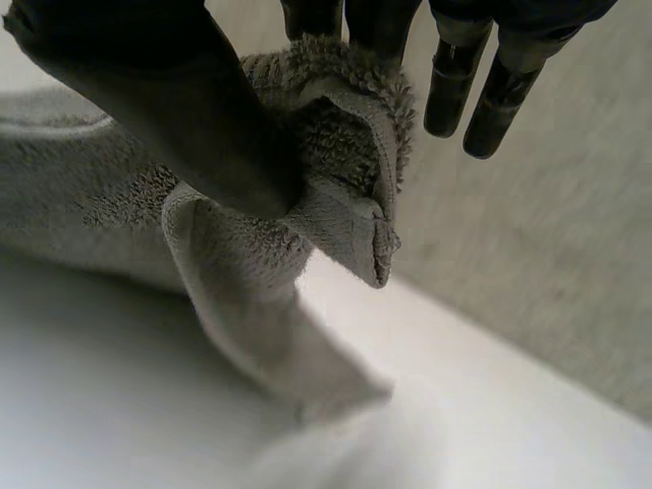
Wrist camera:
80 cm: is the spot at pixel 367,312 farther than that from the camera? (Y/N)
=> N.
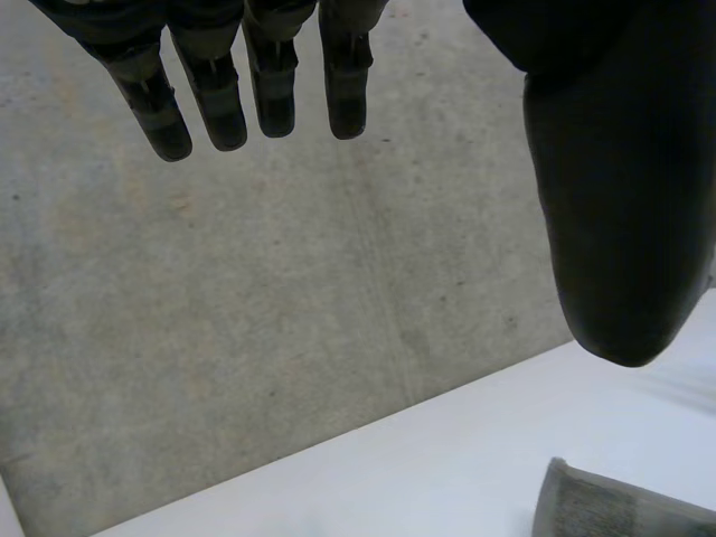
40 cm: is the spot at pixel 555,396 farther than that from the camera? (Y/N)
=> Y.
